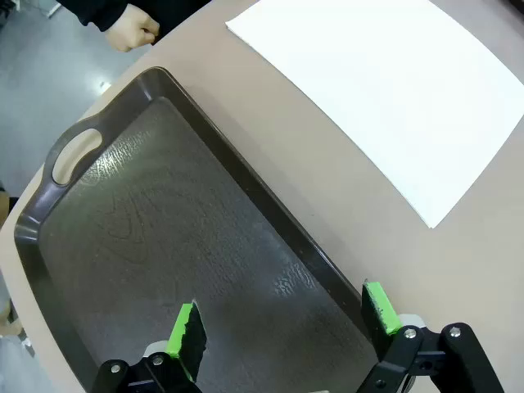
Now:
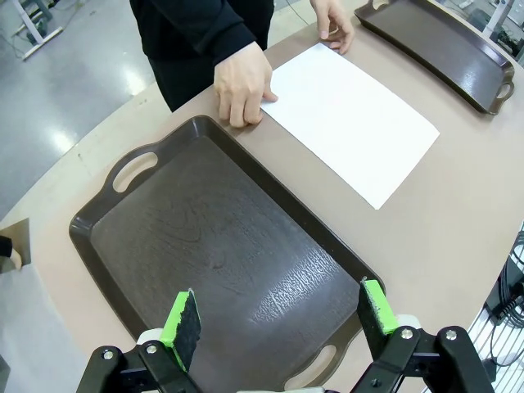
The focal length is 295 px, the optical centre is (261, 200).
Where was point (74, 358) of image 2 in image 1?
hidden
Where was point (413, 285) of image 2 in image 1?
hidden
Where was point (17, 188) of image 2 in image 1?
[45, 146]
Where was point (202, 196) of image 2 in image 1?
[152, 194]
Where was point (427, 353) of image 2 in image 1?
on the gripper
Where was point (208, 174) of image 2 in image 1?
[161, 159]
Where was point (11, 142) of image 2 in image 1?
[38, 100]
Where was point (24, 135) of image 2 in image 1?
[51, 91]
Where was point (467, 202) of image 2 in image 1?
out of view
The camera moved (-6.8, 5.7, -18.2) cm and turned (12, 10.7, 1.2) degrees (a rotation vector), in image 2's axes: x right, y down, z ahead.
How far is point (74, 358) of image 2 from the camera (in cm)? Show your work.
Match in image 1: hidden, so can't triangulate
Depth ≈ 111.2 cm
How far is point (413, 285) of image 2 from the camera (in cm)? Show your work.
Match in image 1: hidden, so can't triangulate
Depth ≈ 37.5 cm
